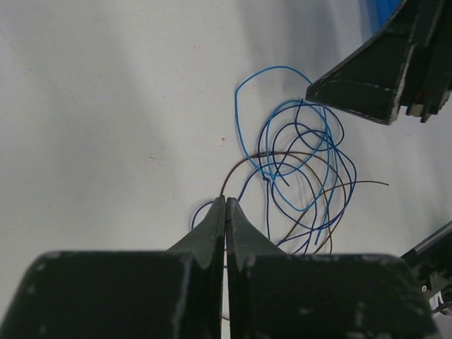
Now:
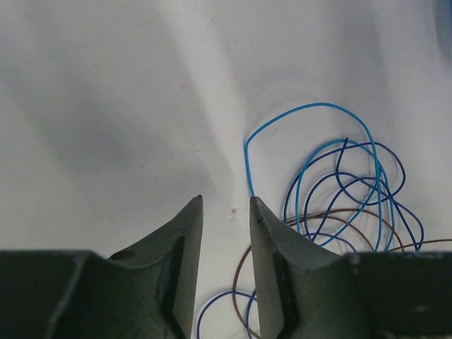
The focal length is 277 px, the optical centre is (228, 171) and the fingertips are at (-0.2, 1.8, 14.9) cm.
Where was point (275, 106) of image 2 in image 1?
[255, 65]
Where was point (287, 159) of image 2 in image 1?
[261, 108]
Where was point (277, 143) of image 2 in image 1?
[254, 95]
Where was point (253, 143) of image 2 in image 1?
[239, 92]
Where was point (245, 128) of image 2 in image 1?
[235, 78]
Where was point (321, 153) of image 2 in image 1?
[284, 107]
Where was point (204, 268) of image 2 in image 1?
[199, 181]
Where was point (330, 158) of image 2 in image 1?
[291, 111]
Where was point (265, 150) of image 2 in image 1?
[246, 99]
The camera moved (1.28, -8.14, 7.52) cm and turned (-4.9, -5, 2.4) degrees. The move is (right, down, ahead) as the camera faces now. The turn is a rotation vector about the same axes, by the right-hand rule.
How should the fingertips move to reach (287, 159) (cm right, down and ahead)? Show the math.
In image 1: (261, 108)
Lens distortion: small
With the camera's turn undone = (261, 108) rotated by (4.9, 5, -2.4) degrees = (284, 80)
Parallax in y = 80 − 159 = -79 px
Pixels from centre = 80 − 171 = -91 px
Depth = (focal length × move down − pixels from centre × move ahead) / parallax = (277 × (-8.14) − (-91) × 7.52) / (-79) = (-2254.78 − (-684.32)) / (-79) = -1570.46 / (-79) = 19.9 cm
Right of the camera = (x − centre x) × depth / focal length = (287 − 228) × 19.9 / 277 = 4.2 cm
Down from the camera = (y − centre y) × depth / focal length = (159 − 171) × 19.9 / 277 = -0.9 cm
Offset = (right, down, depth) − fingertips = (4.2, -0.9, 19.9) − (-0.2, 1.8, 14.9) = (4.4, -2.7, 5.0) cm
Between the fingers? no
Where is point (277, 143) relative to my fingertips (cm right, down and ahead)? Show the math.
In image 1: (254, 95)
Lens distortion: small
With the camera's turn undone = (254, 95) rotated by (4.9, 5, -2.4) degrees = (276, 66)
Parallax in y = 66 − 143 = -77 px
Pixels from centre = 66 − 171 = -105 px
Depth = (focal length × move down − pixels from centre × move ahead) / parallax = (277 × (-8.14) − (-105) × 7.52) / (-77) = (-2254.78 − (-789.6)) / (-77) = -1465.18 / (-77) = 19.0 cm
Right of the camera = (x − centre x) × depth / focal length = (277 − 228) × 19.0 / 277 = 3.4 cm
Down from the camera = (y − centre y) × depth / focal length = (143 − 171) × 19.0 / 277 = -1.9 cm
Offset = (right, down, depth) − fingertips = (3.4, -1.9, 19.0) − (-0.2, 1.8, 14.9) = (3.6, -3.7, 4.1) cm
Between the fingers? no
